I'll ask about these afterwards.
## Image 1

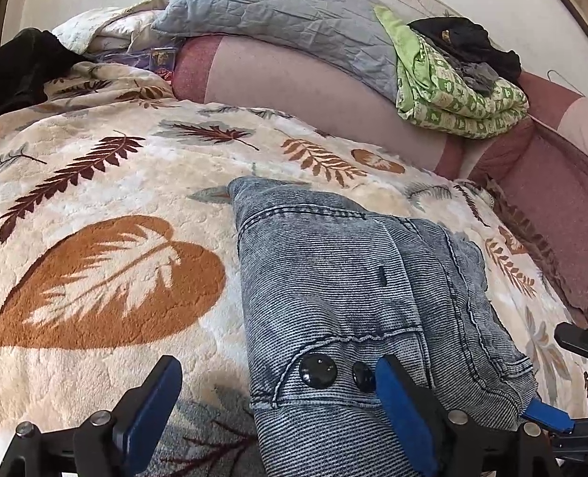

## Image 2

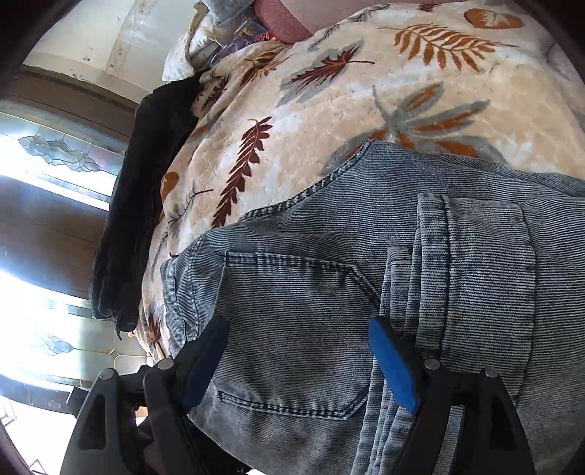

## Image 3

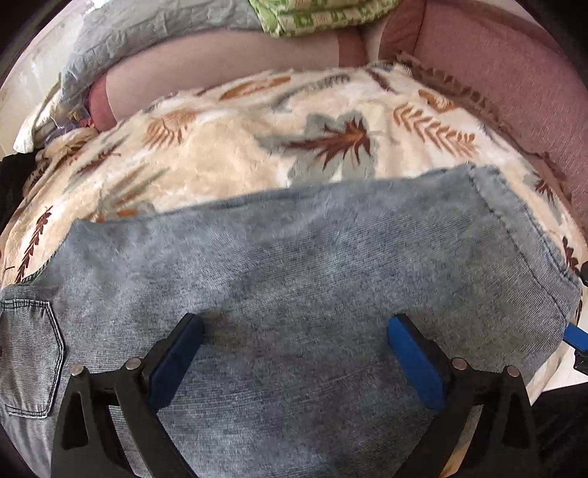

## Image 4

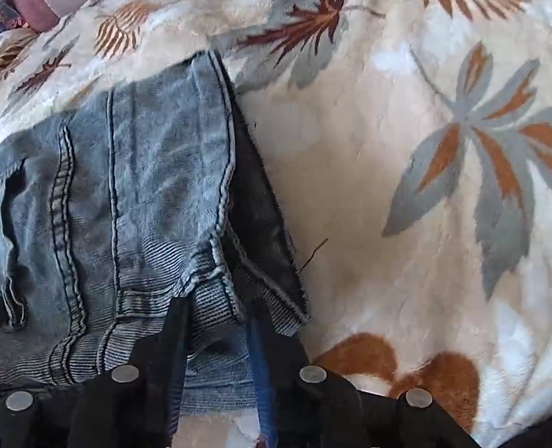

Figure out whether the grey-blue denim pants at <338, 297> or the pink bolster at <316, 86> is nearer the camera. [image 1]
the grey-blue denim pants
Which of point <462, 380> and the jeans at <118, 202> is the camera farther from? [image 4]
the jeans at <118, 202>
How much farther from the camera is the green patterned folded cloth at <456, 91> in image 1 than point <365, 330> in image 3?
42.1 centimeters
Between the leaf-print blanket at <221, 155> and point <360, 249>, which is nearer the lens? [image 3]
point <360, 249>
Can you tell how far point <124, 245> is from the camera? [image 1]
around 16.7 centimeters
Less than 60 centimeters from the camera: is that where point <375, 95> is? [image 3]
yes
